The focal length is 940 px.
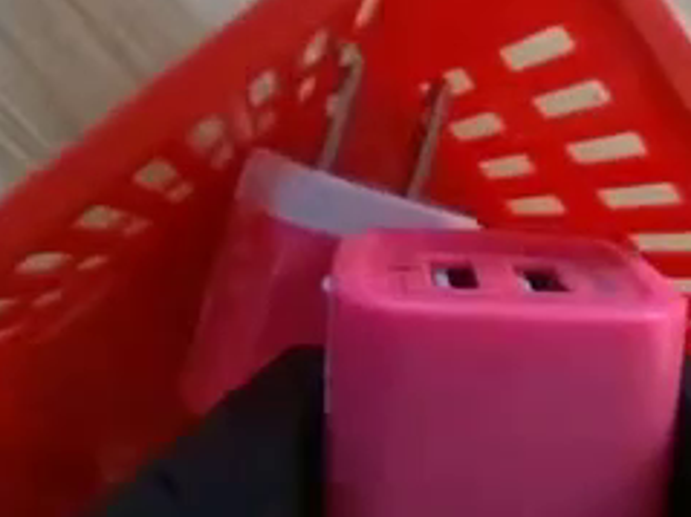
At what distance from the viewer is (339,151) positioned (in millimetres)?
132

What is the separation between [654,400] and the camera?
0.273ft

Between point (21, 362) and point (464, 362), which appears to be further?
point (21, 362)

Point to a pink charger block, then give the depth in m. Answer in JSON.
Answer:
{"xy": [492, 454], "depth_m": 0.084}

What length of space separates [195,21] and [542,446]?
0.268 ft

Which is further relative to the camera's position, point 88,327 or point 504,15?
point 88,327

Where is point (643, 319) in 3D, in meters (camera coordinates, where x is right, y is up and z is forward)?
(0.026, -0.005, 0.082)

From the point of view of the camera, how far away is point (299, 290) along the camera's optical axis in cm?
11.1

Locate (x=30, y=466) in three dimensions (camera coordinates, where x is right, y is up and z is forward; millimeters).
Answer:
(-45, -30, 138)

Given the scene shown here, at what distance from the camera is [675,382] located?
0.282ft

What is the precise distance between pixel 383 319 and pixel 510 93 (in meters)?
0.044

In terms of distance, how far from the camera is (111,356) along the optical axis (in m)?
0.137

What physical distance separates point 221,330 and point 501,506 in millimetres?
45

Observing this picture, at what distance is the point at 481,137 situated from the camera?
12.8 centimetres

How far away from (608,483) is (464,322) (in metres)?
0.020

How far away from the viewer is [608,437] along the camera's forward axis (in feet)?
0.274

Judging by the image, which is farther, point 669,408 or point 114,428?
point 114,428

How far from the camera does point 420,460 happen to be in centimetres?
8.4
